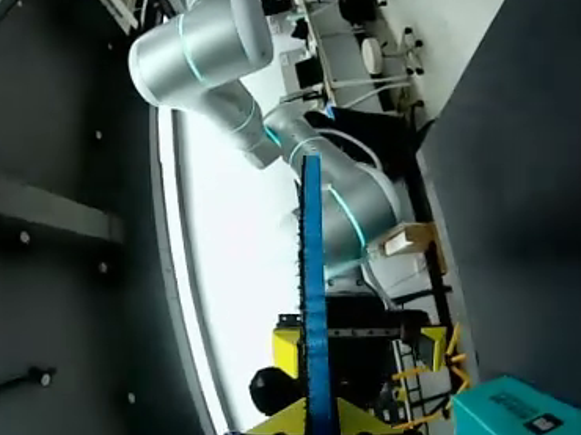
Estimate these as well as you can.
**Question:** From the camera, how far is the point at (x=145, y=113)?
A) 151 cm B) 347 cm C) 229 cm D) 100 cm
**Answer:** B

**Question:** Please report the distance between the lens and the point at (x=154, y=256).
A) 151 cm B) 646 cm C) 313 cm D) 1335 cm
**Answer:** C

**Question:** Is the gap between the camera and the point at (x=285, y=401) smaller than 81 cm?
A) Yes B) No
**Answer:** B

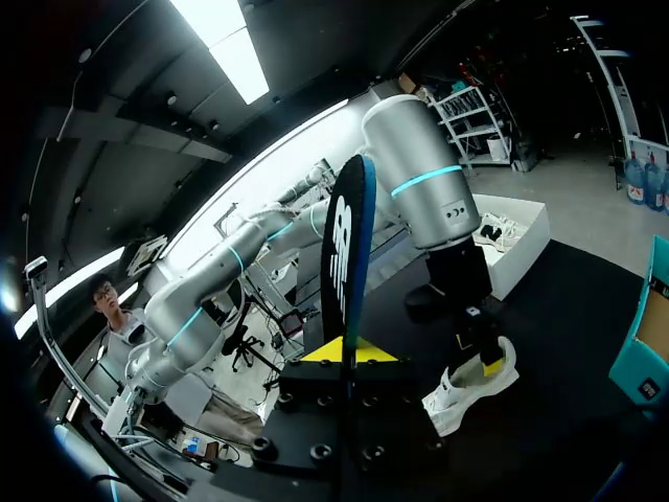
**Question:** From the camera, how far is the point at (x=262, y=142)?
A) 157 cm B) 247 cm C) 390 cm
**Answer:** C

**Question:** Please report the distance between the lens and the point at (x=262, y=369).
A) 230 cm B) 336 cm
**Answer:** A

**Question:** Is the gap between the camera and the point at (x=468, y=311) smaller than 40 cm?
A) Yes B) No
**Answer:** A

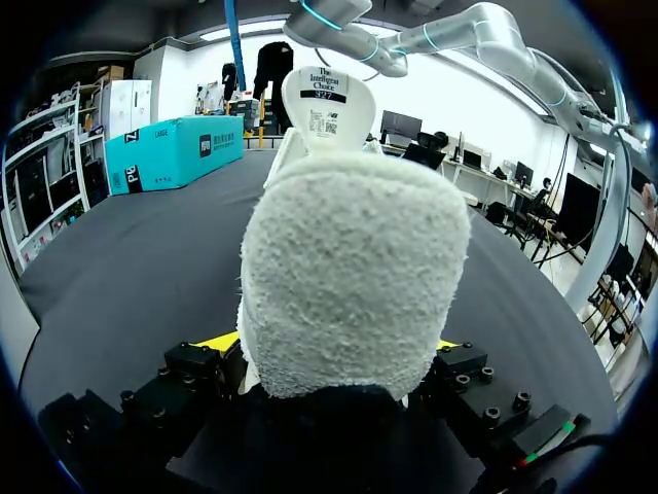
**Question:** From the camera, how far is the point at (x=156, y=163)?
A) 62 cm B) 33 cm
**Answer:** B

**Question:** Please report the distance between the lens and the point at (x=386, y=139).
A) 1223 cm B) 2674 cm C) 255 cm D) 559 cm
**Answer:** C

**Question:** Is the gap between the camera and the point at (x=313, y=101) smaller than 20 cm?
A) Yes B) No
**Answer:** A

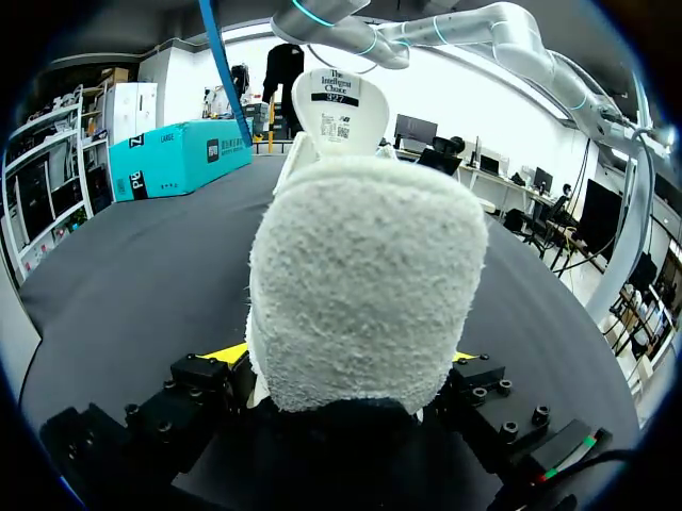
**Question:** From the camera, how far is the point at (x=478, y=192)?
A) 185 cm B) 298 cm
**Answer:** B

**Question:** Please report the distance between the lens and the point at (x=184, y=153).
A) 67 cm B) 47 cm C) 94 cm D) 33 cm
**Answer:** D

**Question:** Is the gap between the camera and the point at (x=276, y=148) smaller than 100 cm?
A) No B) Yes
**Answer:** A

